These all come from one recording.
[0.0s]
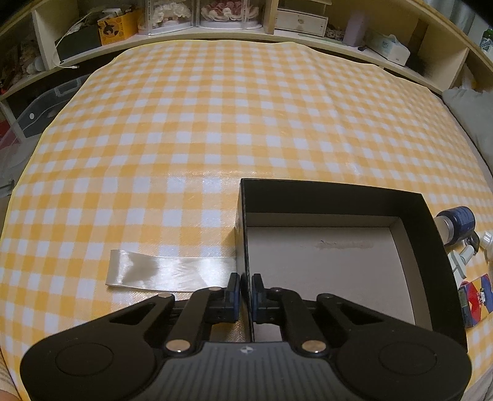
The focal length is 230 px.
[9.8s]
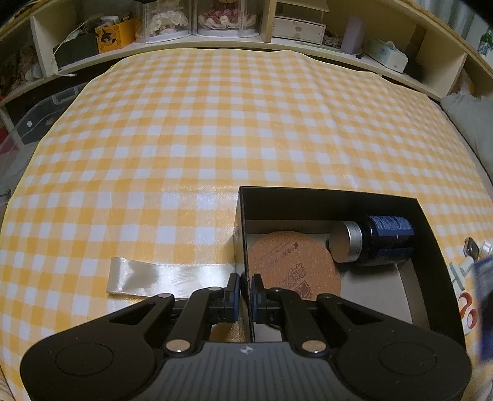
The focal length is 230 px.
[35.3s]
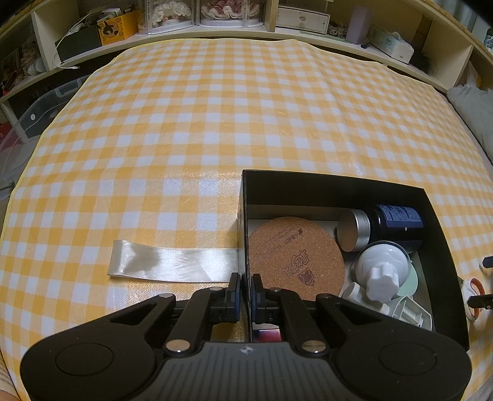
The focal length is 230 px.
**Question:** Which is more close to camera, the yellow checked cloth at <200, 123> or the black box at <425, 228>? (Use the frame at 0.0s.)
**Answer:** The black box

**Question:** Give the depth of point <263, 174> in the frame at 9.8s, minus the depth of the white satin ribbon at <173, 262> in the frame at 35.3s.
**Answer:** 7.9 centimeters

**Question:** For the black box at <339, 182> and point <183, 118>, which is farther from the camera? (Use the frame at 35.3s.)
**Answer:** Point <183, 118>

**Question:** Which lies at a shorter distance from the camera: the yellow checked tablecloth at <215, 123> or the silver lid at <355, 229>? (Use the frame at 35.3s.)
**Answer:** The silver lid

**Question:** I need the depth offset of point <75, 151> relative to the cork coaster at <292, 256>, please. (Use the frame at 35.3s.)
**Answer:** ~4.1 centimeters

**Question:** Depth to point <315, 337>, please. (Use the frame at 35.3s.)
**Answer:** ~6.3 centimeters

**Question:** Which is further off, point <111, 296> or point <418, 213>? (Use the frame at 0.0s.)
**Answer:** Point <418, 213>

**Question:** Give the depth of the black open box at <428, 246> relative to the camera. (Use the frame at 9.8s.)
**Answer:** ~18.3 centimeters

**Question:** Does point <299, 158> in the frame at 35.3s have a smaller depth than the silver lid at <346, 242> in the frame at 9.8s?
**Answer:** No

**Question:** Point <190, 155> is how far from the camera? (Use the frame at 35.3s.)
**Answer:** ~25.8 centimeters

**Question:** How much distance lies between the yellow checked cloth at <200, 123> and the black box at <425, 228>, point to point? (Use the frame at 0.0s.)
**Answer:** ~30.9 centimeters

